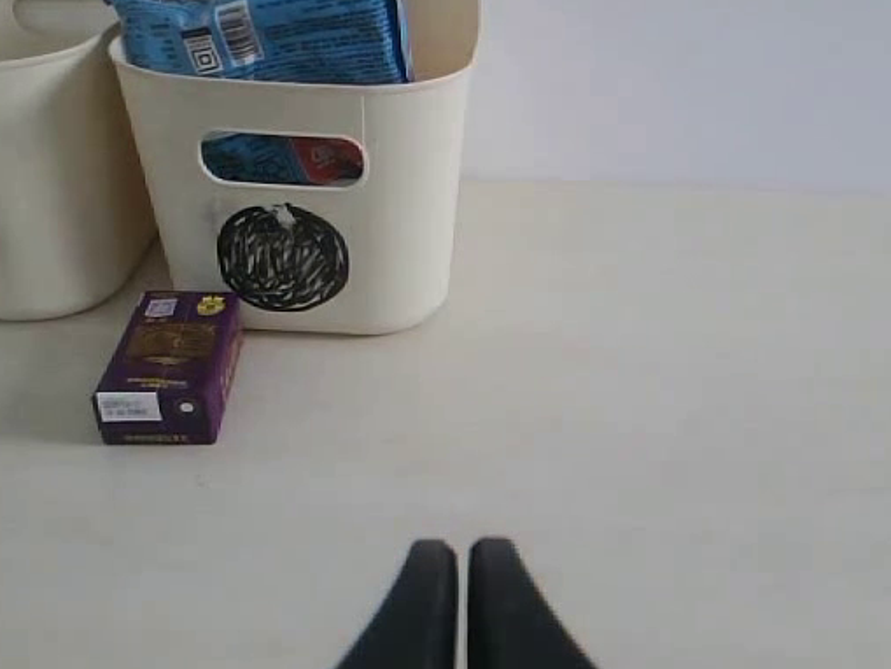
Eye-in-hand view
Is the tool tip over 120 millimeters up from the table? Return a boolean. True
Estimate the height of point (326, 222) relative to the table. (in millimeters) 72 millimeters
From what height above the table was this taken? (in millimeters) 265 millimeters
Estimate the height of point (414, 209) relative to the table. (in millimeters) 77 millimeters
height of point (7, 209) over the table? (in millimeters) 70 millimeters
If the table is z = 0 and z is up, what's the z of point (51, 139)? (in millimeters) 102 millimeters
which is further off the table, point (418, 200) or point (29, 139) Point (29, 139)
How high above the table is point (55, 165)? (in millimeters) 89 millimeters
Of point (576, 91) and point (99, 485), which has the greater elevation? Point (576, 91)
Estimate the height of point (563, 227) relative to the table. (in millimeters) 0 millimeters
